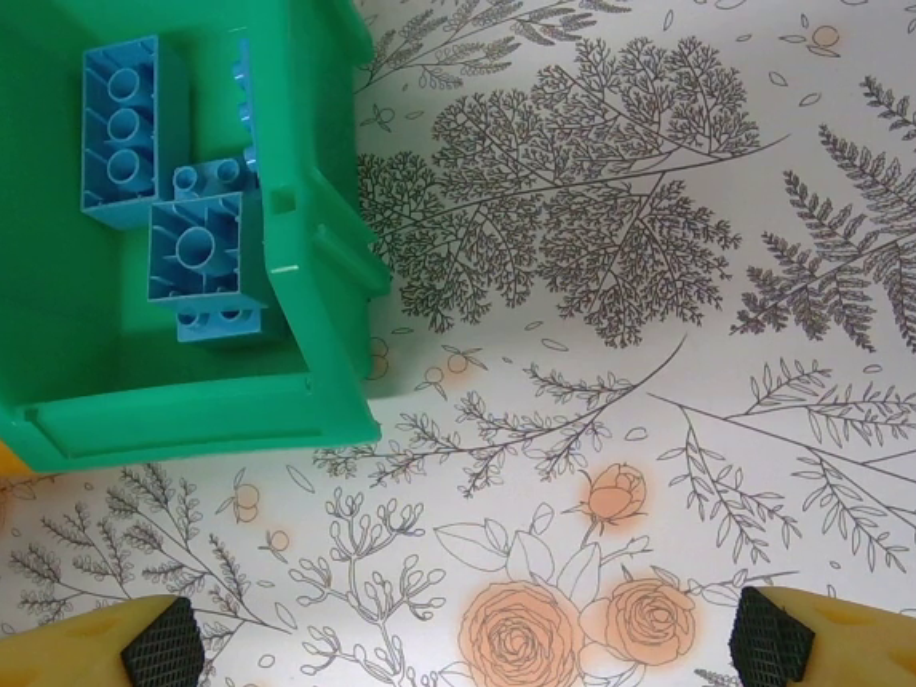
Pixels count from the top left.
As the wrist camera sees it, which direction, right or left, brings the gripper toward contact with the blue lego @ (136, 128)? Return JSON. Answer: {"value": "left"}
To tow the teal bin @ (61, 355) toward the nearer side edge of the picture, do you pull it right? Return JSON. Answer: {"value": "no"}
